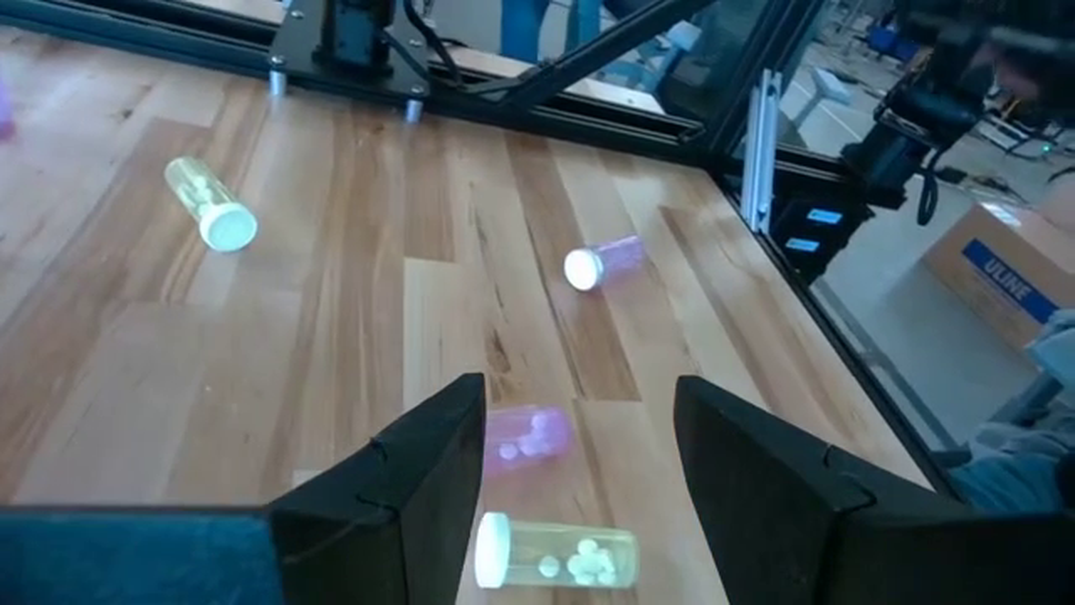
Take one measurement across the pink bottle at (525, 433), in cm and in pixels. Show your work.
Real size ~ 2.8 cm
Opposite edges: (521, 406), (531, 465)
Size in pixels = sqrt((531 - 521)**2 + (465 - 406)**2) = 60 px
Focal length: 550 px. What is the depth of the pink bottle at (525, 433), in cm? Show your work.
Distance from the camera = focal length * real size / size in pixels = 550 * 2.8 / 60 = 25.7 cm
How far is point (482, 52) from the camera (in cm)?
50.8
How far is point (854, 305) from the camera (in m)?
2.213
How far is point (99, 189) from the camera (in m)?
0.297
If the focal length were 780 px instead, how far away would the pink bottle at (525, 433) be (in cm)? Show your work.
Distance from the camera = focal length * real size / size in pixels = 780 * 2.8 / 60 = 36.4 cm
